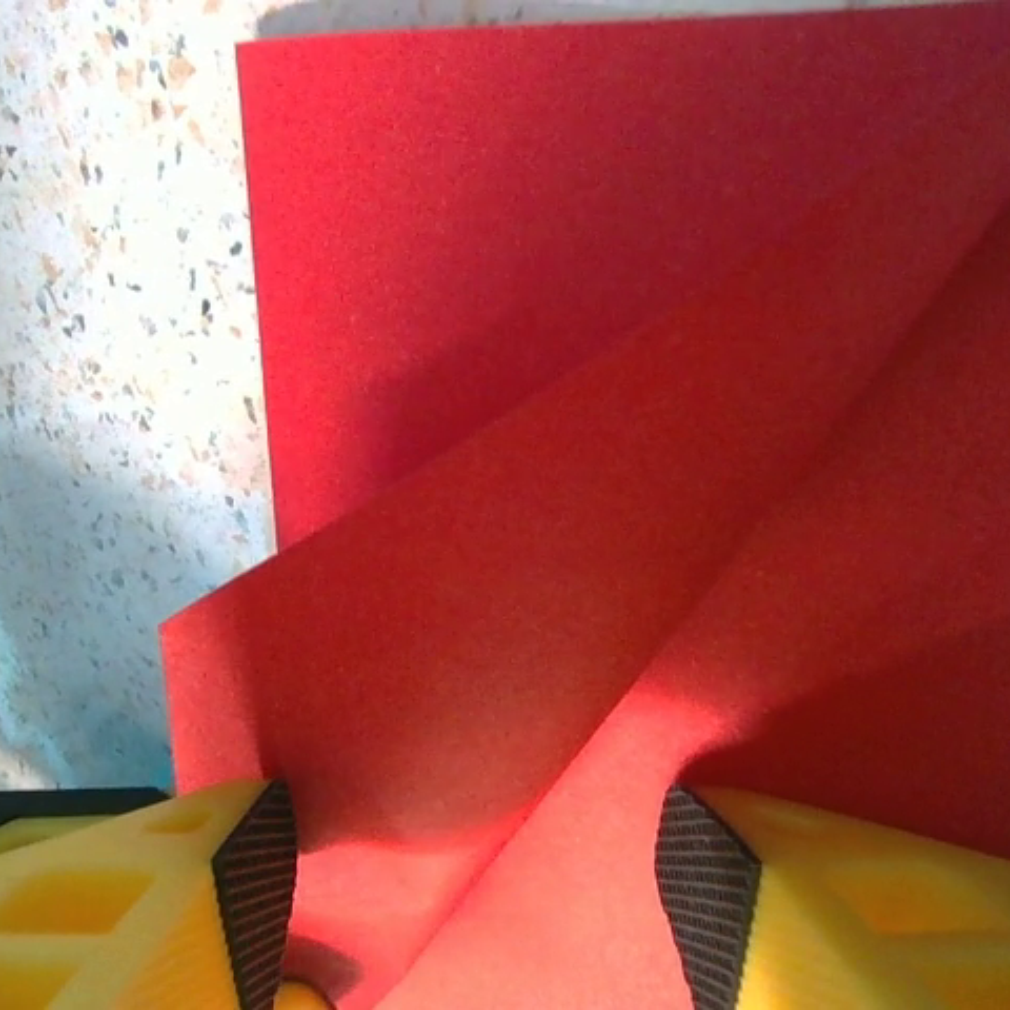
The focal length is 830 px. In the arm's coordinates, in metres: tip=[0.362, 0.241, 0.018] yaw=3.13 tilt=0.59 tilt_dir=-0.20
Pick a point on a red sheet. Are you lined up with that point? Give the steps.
Red sheet: at (870, 548)
Where the gripper would land: (484, 819)
Offset right in the picture ≈ 0.033 m
Offset up in the picture ≈ 0.036 m
Picture right, in the arm's axes = (cos(yaw), sin(yaw)) = (cos(3.13), sin(3.13)) = (-1.000, 0.012)
Picture up, in the arm's axes = (-sin(yaw), cos(yaw)) = (-0.012, -1.000)
Move = offset right · picture right + offset up · picture up = 0.033 · (-1.000, 0.012) + 0.036 · (-0.012, -1.000) = (-0.033, -0.036) m
Target = tip + move = (0.362, 0.241) + (-0.033, -0.036) = (0.329, 0.205) m
Length of the move = √((-0.033)² + (-0.036)²) = 0.049 m
Lined up (within 0.02 m)? 0.049 ≥ 0.02, so no
